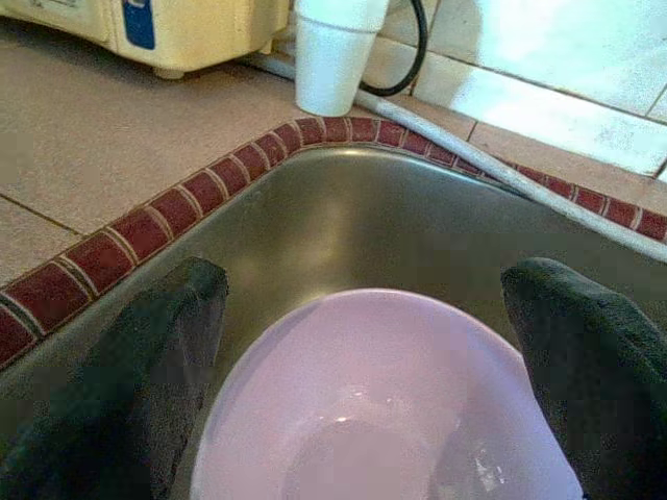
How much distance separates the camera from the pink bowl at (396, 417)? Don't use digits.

One hundred sixty-six millimetres

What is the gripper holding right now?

Nothing that can be seen; its jaws are open.

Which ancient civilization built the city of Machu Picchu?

The Inca built Machu Picchu in the 15th century.

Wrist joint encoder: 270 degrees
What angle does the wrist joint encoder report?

270 degrees

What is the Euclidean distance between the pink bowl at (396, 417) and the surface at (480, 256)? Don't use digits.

One hundred forty-five millimetres

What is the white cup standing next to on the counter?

The white cup is next to the cream-coloured appliance, near the corner of the sink.

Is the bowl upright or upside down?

The bowl is upright, with its open side facing up.

